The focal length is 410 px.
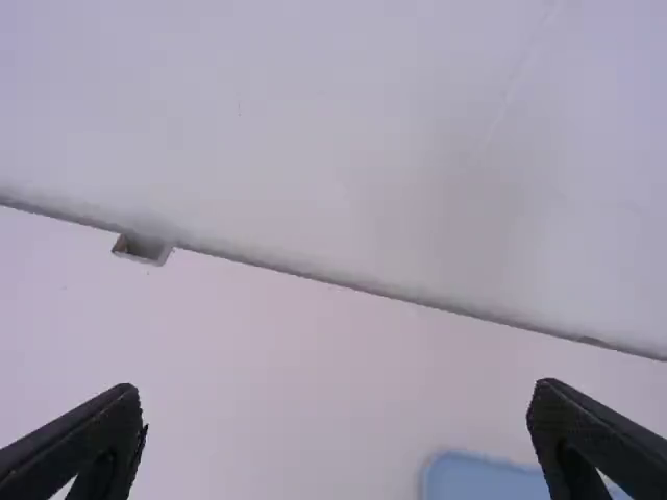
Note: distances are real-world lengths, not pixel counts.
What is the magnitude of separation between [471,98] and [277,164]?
7.24 inches

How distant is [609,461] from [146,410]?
15.87 inches

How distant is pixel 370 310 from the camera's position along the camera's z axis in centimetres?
48.7

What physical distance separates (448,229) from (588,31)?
205 mm

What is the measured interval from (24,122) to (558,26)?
19.22 inches

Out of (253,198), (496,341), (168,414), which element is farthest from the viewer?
(496,341)

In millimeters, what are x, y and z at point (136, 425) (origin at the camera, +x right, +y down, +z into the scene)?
(-45, 39, 92)

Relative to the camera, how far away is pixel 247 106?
353 mm

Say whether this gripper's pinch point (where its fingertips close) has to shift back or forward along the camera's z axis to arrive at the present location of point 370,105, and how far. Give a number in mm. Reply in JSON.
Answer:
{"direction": "forward", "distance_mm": 237}

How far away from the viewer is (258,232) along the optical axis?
0.480 metres

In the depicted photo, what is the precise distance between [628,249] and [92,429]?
0.467 metres

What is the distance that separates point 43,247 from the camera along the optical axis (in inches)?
18.50

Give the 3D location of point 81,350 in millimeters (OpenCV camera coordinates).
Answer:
(-254, 96, 407)

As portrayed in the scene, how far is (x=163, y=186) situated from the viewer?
45.1cm

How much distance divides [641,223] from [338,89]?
301 mm

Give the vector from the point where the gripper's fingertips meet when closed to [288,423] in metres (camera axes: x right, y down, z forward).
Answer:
(-0.046, 0.129, 0.302)

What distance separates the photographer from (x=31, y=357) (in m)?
0.396

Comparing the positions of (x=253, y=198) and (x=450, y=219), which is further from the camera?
(x=253, y=198)

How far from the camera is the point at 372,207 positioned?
0.418 metres

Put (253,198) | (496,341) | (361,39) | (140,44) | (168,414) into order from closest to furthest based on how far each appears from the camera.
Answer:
(361,39) → (140,44) → (168,414) → (253,198) → (496,341)

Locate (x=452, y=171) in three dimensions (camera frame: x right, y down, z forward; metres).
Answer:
(0.106, -0.075, 0.366)

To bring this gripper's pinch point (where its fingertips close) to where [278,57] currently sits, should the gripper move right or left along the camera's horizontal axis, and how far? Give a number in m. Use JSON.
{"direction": "left", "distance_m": 0.044}

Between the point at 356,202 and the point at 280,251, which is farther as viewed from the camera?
the point at 280,251

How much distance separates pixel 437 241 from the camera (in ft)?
1.438

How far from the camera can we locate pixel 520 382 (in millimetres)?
461

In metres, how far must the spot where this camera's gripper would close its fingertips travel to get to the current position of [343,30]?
0.276
